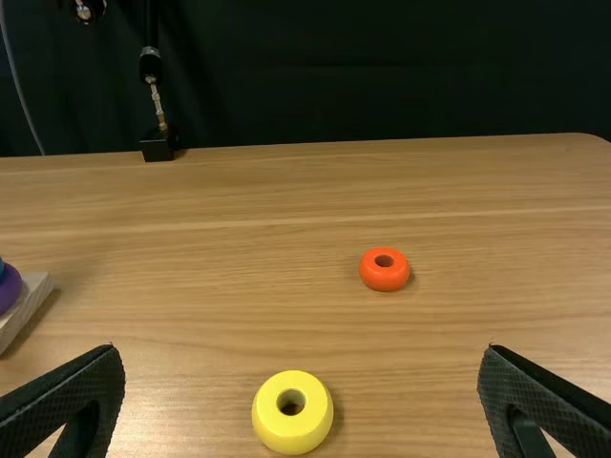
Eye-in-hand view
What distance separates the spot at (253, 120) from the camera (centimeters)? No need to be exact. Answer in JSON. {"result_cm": 71}
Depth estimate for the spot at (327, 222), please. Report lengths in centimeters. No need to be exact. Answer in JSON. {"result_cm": 41}
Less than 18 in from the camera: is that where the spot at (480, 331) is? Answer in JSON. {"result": true}
